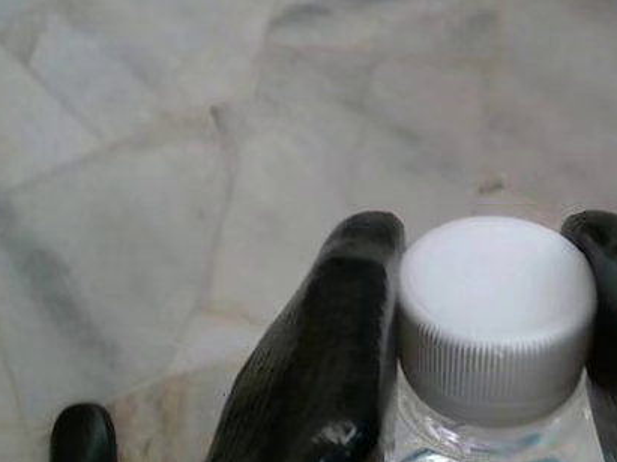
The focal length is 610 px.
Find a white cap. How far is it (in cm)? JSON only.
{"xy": [499, 291], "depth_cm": 8.0}
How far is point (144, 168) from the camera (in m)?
0.809
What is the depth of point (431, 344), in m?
0.076
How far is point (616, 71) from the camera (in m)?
0.873
